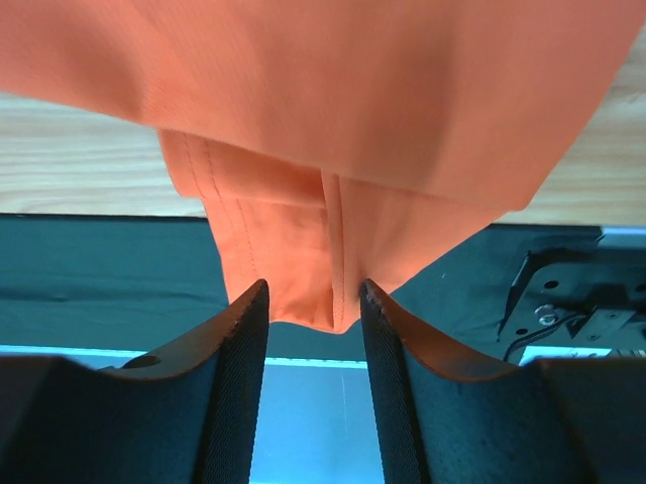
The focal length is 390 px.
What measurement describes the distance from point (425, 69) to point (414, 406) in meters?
0.086

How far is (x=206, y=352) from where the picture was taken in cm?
8.0

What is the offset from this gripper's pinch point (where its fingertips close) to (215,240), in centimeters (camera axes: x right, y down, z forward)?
(-4.4, -2.0, 2.1)

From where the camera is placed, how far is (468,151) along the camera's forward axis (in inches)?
4.68

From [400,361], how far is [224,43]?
90 millimetres

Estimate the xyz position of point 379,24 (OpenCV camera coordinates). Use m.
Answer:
(0.016, -0.056, 0.100)

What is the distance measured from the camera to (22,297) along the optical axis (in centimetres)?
22.8

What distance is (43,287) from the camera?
219 mm

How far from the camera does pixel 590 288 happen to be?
184 mm

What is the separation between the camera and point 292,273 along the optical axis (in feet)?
0.594

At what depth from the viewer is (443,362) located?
0.246ft

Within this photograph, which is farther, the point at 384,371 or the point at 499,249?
the point at 499,249

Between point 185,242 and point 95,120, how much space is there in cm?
6.5

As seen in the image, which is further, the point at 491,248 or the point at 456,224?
the point at 491,248

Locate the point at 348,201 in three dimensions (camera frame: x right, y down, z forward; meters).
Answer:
(0.011, -0.014, 0.138)

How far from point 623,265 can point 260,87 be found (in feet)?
0.565

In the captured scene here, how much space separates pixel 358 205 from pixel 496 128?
5.0 centimetres

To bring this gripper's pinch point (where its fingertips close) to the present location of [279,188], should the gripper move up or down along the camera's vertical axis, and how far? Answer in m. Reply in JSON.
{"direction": "up", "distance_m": 0.040}

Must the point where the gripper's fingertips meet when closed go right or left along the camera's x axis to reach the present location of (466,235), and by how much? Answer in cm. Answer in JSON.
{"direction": "right", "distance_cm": 5.9}

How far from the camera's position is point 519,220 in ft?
0.541

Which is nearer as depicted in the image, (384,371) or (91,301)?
(384,371)

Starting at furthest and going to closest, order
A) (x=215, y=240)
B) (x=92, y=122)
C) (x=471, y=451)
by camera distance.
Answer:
(x=215, y=240)
(x=92, y=122)
(x=471, y=451)

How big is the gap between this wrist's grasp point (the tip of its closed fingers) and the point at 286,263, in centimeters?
3.3

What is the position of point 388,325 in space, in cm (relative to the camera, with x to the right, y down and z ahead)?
(1.8, 2.2, 10.0)

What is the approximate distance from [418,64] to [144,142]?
4.14 inches

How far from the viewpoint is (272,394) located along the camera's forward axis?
0.299m

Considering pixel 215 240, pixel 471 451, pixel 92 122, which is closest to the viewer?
pixel 471 451
